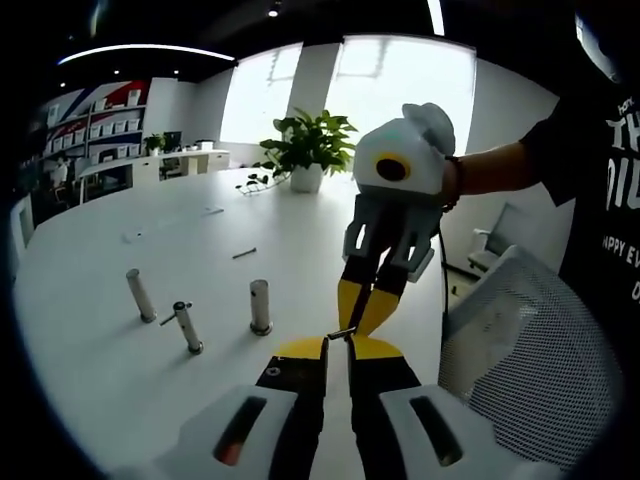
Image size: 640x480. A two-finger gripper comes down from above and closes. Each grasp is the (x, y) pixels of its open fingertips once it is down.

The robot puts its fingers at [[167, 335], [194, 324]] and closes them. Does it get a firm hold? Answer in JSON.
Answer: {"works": false, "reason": "too_narrow"}

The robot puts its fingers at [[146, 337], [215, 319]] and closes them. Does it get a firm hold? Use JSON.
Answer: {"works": true}

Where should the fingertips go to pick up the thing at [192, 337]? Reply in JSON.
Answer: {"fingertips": [[152, 339], [209, 319]]}

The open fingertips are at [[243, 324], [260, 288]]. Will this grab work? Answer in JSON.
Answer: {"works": true}

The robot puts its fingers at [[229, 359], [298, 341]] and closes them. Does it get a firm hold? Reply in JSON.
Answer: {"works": false, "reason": "misses"}

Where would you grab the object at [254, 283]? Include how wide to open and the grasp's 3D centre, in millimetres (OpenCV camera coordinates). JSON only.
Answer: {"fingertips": [[232, 305], [287, 310]], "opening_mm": 60, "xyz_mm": [-77, 67, 207]}

